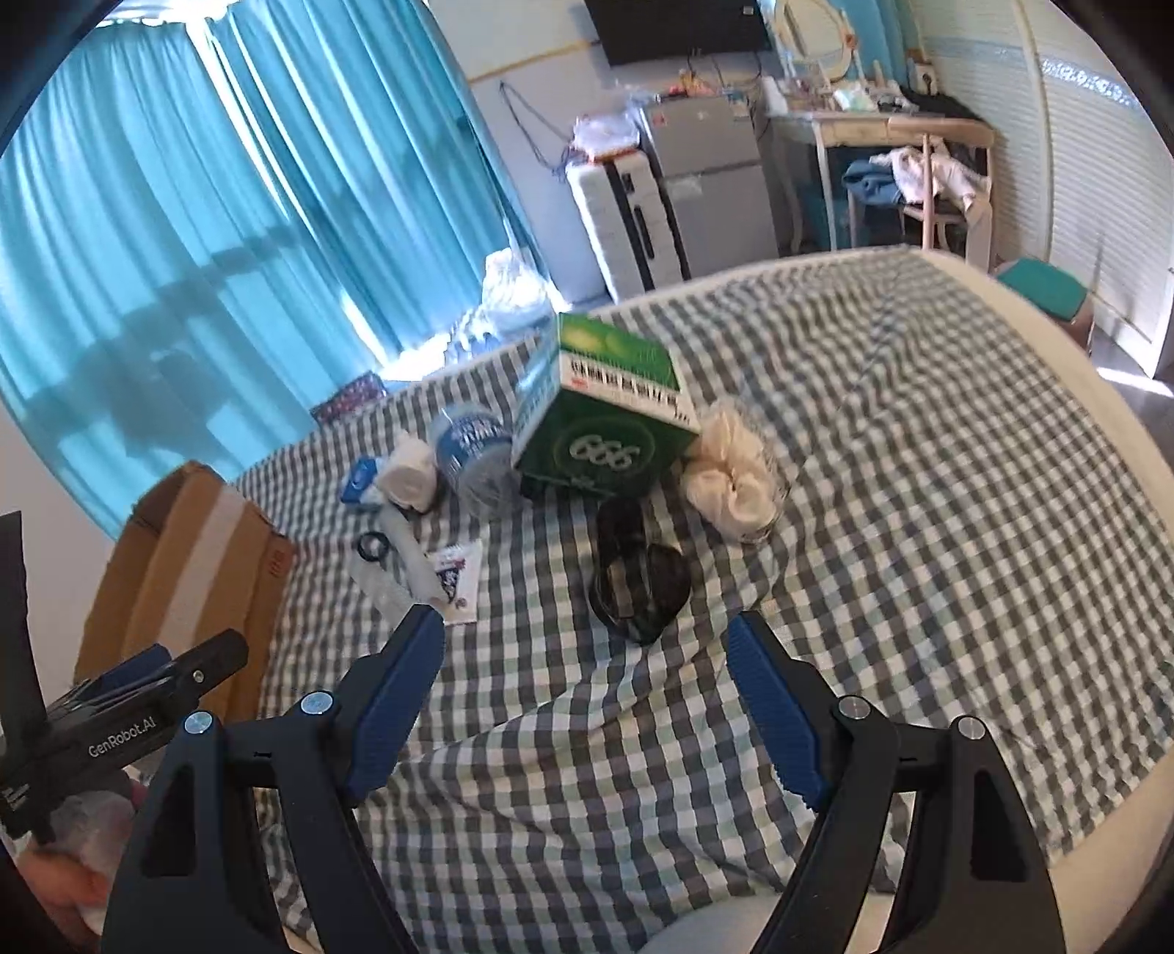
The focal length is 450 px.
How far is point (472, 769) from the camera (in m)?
0.210
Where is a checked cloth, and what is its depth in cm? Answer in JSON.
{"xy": [963, 551], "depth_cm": 19.3}
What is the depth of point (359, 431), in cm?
45.3
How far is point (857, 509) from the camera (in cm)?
24.4
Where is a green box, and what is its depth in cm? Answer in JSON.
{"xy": [605, 419], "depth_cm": 24.4}
